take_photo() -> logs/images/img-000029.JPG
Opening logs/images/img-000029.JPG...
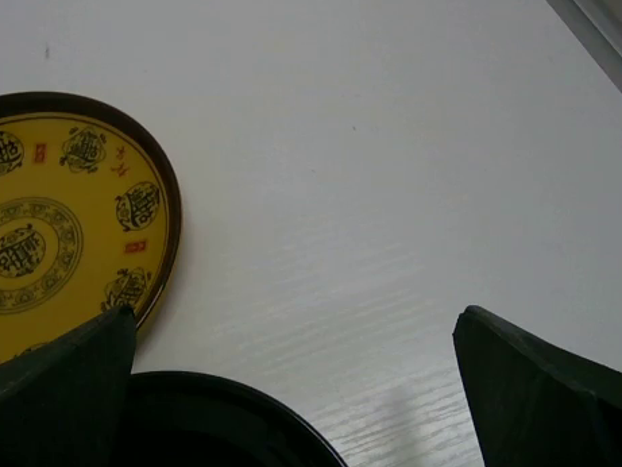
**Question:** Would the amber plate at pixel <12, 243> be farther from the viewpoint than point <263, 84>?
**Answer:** no

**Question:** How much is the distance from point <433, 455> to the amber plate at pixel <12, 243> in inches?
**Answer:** 7.5

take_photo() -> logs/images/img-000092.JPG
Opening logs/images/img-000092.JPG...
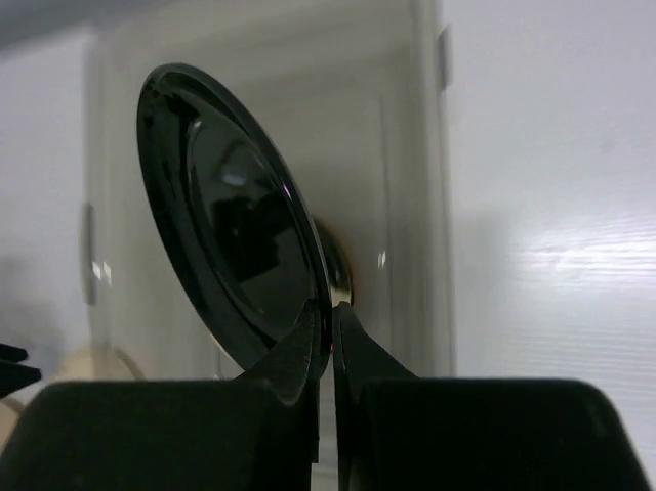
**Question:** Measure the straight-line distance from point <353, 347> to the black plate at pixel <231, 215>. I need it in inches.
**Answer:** 5.0

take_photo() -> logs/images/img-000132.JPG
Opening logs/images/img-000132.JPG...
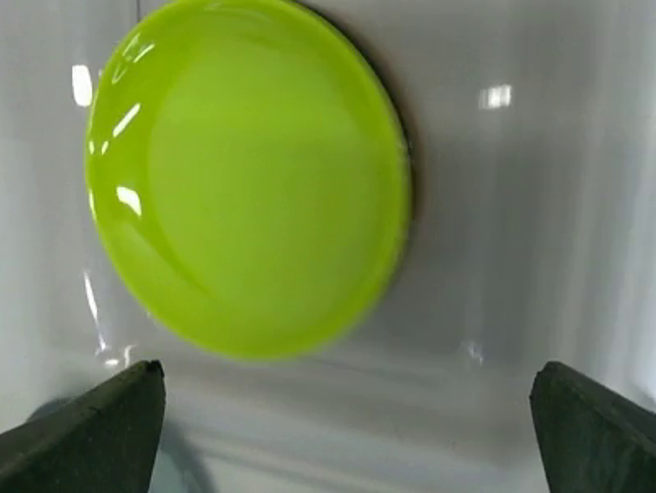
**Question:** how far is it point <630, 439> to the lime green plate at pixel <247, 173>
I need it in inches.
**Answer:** 7.7

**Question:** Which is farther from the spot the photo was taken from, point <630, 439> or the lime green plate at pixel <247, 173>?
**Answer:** lime green plate at pixel <247, 173>

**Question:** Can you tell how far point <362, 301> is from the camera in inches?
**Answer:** 9.8

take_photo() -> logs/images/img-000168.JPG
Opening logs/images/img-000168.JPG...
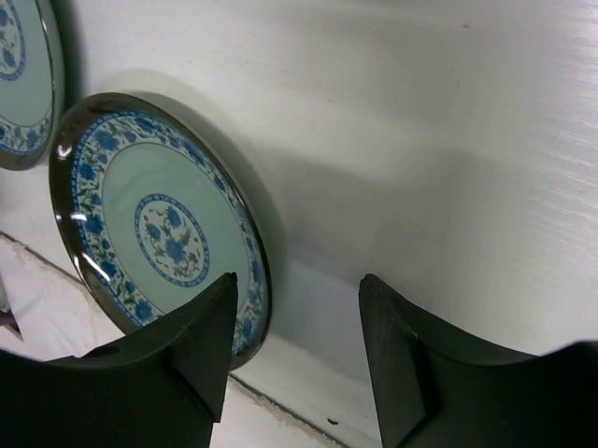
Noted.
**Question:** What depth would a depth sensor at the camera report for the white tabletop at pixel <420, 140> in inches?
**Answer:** 4.7

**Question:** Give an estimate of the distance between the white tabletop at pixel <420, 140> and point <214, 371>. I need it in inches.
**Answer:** 3.8

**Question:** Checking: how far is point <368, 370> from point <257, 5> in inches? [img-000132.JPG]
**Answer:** 6.6

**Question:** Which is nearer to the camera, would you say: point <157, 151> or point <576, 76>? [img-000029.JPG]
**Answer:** point <157, 151>

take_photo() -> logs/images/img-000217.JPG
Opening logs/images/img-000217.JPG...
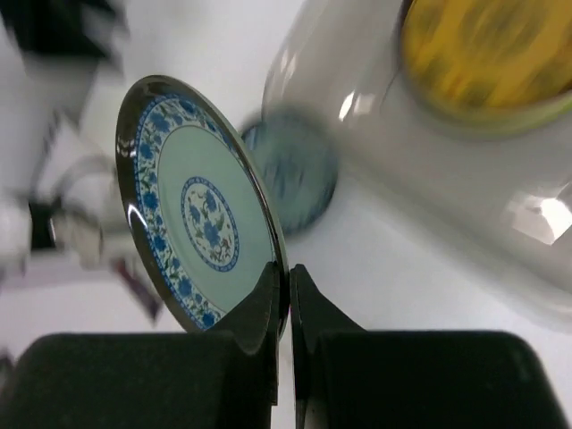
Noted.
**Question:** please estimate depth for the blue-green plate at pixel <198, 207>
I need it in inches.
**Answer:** 7.7

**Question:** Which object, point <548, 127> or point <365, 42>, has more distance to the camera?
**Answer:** point <365, 42>

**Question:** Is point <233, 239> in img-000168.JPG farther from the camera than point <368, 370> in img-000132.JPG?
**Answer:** no

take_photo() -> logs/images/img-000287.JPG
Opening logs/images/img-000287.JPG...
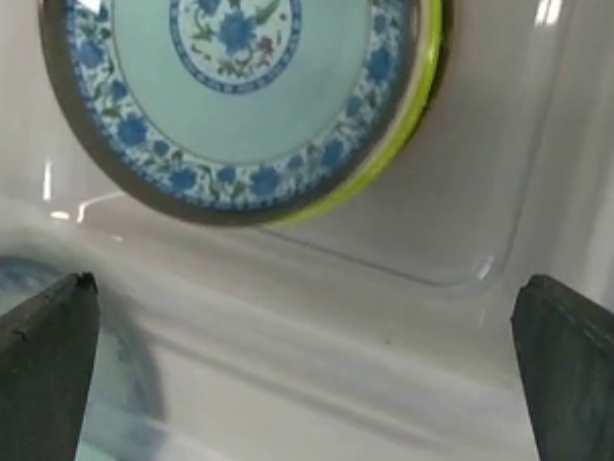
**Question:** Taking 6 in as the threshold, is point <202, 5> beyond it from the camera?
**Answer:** yes

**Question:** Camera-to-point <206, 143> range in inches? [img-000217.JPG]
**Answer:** 6.8

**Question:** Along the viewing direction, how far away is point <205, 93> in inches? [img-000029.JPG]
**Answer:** 10.6

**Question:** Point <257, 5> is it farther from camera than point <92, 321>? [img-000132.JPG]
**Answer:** no

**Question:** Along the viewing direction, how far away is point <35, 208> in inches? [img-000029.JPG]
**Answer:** 9.2

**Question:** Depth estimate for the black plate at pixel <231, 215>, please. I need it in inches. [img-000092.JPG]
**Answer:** 8.0

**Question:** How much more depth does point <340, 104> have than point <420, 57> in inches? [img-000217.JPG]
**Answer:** 3.5

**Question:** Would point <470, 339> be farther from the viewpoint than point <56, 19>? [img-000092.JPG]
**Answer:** no

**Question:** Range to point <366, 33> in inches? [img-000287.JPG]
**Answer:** 10.2

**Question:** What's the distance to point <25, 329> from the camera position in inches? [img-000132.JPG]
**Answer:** 15.6

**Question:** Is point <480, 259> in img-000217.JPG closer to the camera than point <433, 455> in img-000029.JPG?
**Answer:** no

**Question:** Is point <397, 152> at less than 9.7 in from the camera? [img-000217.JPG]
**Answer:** no

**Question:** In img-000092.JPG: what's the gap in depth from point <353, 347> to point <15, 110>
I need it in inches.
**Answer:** 17.4

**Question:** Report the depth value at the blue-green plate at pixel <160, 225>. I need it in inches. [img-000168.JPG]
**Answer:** 7.8

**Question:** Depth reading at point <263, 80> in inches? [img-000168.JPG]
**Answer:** 5.4

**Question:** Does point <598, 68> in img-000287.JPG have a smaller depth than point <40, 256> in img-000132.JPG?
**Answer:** yes

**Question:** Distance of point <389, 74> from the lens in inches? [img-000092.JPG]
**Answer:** 13.9

